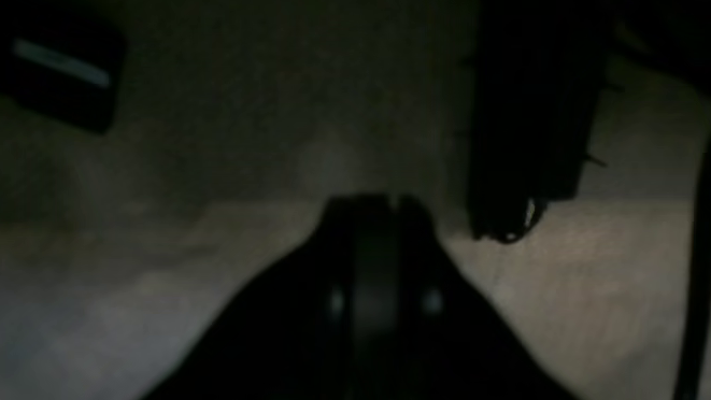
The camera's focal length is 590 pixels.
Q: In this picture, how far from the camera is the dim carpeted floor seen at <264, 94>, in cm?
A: Looks like 68.3 cm.
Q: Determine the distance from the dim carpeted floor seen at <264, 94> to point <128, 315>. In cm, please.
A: My estimate is 42.3 cm.
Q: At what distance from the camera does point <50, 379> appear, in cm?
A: Its depth is about 95.1 cm.
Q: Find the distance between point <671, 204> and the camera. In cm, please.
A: I'd estimate 76.2 cm.
